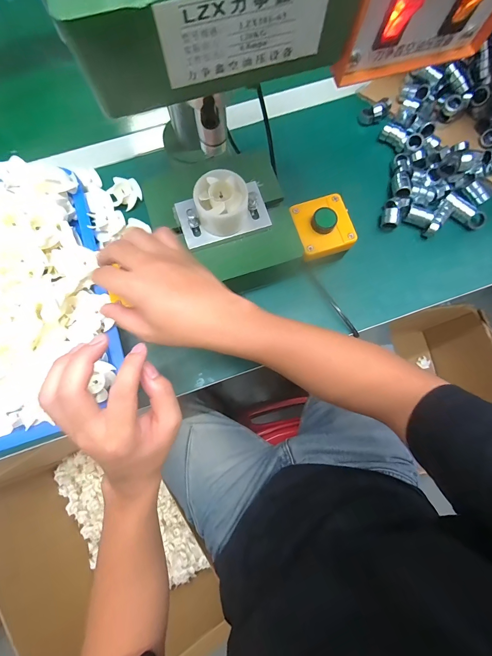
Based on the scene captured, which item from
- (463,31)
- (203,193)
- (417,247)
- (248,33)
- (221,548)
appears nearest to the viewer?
(248,33)

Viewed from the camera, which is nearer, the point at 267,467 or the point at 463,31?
the point at 463,31

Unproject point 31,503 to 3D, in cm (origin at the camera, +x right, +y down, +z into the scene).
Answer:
(-51.3, 41.9, 70.4)

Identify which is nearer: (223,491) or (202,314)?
(202,314)

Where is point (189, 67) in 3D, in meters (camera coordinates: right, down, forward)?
(-0.024, -0.112, 0.126)

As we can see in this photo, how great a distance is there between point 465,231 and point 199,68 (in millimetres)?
428

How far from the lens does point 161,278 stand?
249 mm

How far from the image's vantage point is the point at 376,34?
142 millimetres

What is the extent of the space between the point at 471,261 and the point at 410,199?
0.399 ft

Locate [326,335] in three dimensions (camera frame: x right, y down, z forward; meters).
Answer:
(0.081, 0.008, 0.296)

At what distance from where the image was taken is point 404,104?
424mm

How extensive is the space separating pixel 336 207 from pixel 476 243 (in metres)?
0.22

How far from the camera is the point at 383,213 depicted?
0.41 meters

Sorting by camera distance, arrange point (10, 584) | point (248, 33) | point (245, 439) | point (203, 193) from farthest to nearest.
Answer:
1. point (10, 584)
2. point (245, 439)
3. point (203, 193)
4. point (248, 33)

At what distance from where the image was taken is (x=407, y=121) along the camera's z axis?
0.42m

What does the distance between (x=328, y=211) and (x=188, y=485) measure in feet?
1.56

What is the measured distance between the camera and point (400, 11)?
0.429ft

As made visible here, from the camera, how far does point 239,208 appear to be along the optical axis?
1.019 feet

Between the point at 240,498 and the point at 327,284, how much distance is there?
1.196ft

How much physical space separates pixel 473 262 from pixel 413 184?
0.14 m

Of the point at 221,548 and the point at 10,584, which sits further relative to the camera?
the point at 10,584

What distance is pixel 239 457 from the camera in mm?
520

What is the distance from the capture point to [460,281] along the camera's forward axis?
1.342ft
